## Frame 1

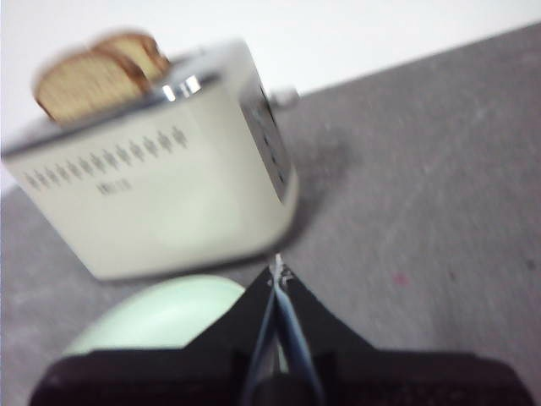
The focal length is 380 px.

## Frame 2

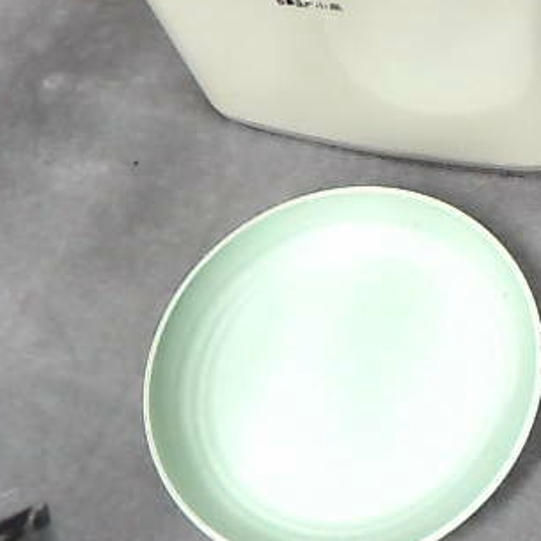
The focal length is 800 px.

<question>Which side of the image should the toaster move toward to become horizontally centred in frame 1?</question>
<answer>right</answer>
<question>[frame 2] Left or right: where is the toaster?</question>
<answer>right</answer>
